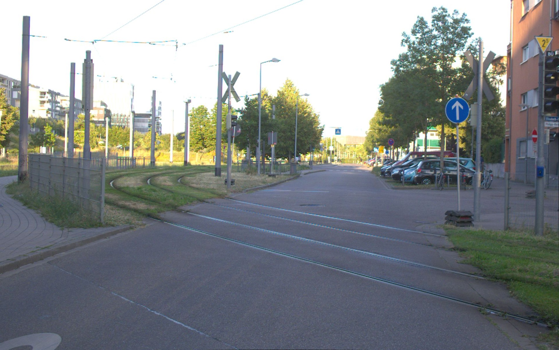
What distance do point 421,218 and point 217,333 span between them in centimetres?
1754

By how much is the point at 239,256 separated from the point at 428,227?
27.4 feet

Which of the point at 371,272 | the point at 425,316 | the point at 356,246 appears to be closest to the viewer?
the point at 425,316

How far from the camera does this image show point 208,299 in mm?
10448

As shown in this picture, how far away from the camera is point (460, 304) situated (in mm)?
10506

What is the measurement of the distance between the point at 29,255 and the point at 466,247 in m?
7.30

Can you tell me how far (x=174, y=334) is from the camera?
8493 mm

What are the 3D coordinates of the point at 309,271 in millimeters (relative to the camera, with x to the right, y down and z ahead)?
(418, 1299, 13119)

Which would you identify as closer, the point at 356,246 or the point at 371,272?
the point at 371,272

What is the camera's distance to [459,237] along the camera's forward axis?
18.7m

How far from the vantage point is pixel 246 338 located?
843 centimetres

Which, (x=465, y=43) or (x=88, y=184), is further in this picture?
(x=465, y=43)

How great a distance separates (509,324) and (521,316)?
73 cm

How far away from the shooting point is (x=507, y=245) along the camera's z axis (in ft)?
55.7

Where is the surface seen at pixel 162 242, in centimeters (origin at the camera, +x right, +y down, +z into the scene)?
(-192, 118, 1667)

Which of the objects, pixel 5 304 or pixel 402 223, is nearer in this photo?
pixel 5 304

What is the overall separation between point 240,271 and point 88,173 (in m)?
9.56

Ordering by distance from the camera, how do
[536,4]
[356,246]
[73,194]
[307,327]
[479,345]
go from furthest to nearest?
[536,4]
[73,194]
[356,246]
[307,327]
[479,345]

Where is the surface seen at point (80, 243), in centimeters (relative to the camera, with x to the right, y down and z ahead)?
(-309, 112, 1565)

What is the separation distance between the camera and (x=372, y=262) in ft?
47.6

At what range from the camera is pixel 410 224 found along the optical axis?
2284 cm

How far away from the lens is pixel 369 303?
10401 millimetres

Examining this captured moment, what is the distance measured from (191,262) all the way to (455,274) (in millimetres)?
3586
